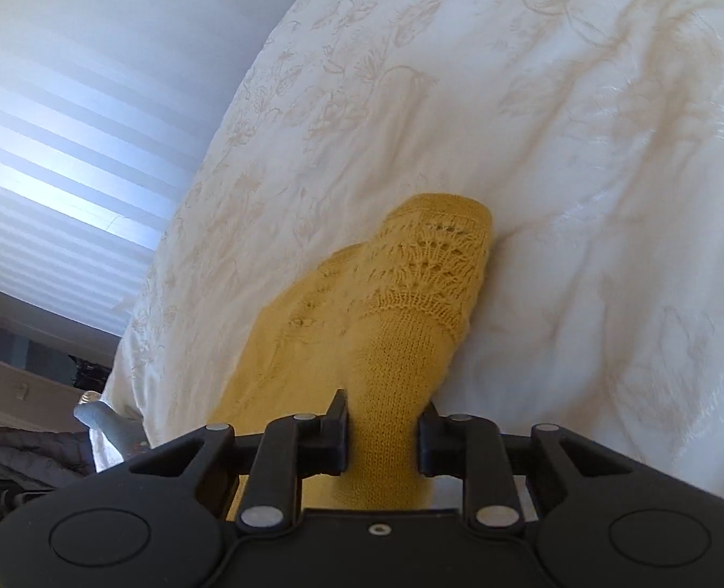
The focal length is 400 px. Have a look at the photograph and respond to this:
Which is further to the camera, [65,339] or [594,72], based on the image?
[65,339]

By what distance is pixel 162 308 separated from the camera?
65.6 centimetres

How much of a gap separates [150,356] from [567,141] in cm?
71.8

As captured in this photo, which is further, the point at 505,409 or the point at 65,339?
the point at 65,339

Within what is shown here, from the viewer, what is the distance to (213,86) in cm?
123.8

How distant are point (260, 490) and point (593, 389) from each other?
131 millimetres

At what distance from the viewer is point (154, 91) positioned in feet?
3.761

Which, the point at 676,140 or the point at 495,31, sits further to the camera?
the point at 495,31

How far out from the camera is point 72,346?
3.139 meters

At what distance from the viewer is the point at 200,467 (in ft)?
0.228

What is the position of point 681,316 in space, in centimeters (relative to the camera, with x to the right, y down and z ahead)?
(12.0, 0.7, 11.5)

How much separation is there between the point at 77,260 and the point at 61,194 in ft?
1.214

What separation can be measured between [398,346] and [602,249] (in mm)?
103

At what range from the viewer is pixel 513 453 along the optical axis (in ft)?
0.283

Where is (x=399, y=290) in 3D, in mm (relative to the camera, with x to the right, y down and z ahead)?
(13, -1, 143)

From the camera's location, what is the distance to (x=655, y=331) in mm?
122

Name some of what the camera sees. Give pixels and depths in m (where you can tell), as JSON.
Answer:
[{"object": "lace-patterned band", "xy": [431, 257]}, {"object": "white bedspread", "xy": [618, 225], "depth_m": 0.147}, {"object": "striped wall", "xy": [57, 145], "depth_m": 1.041}]

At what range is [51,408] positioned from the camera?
8.471 feet
